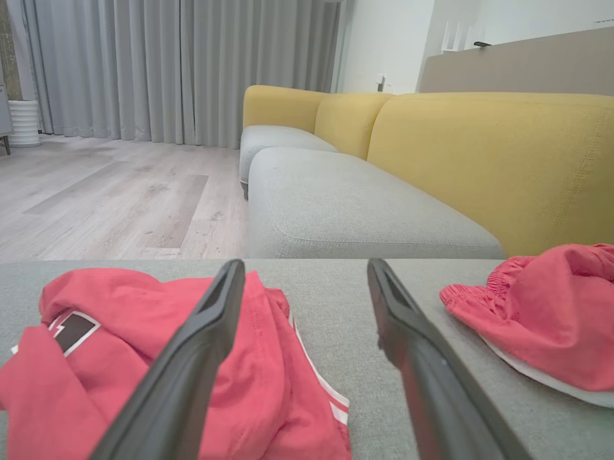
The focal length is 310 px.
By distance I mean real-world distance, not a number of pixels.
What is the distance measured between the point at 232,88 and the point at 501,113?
2.996 metres

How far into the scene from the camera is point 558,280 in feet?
0.862

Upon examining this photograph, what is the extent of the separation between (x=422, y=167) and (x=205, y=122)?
2.809 meters

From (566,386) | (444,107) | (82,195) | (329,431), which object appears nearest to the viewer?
(329,431)

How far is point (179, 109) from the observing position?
10.664ft

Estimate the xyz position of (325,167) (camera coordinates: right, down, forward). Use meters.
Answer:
(0.066, -0.216, 1.103)

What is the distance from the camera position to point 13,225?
119.9 centimetres

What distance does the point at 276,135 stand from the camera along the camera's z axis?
2057 mm

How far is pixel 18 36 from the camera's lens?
2650mm

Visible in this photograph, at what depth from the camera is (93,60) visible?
9.626ft

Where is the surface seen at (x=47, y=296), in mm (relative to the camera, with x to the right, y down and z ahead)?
(-204, 52, 235)

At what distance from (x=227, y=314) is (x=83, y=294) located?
19.3 centimetres

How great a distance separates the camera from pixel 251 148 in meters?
1.750

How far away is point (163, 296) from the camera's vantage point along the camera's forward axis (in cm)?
25.0

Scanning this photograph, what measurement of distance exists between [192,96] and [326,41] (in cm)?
149.5

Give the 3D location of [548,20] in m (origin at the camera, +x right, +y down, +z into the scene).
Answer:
(1.024, -0.894, 1.316)

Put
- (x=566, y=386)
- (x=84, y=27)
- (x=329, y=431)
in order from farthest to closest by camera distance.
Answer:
(x=84, y=27) > (x=566, y=386) > (x=329, y=431)

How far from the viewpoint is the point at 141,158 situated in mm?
2523

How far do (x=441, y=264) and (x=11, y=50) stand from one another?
3.452m

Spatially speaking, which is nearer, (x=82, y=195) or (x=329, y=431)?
(x=329, y=431)

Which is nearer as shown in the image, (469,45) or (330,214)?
(330,214)

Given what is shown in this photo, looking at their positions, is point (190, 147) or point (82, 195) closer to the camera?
point (82, 195)

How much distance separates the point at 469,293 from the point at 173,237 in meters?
1.200
